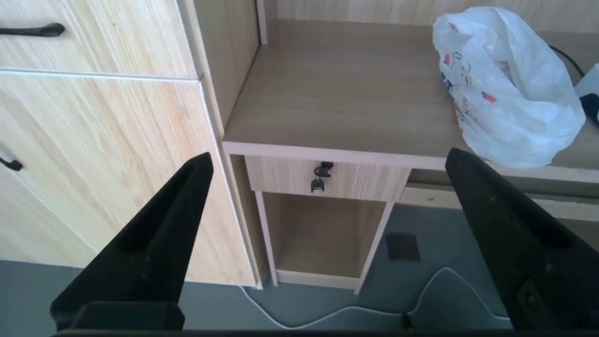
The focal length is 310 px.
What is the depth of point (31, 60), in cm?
41.7
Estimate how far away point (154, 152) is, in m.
0.541
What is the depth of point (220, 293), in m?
1.066
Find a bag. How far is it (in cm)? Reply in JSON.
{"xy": [520, 120], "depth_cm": 41.5}
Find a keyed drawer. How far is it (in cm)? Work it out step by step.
Position in the image: (360, 182)
Opposite edges: (248, 173), (402, 185)
Span in pixels = √((402 − 248)² + (185 − 173)²) = 154 px
Physical span ≈ 28.9 cm
Distance = focal length × physical span / span in pixels = 310 × 28.9 / 154 = 58.2 cm
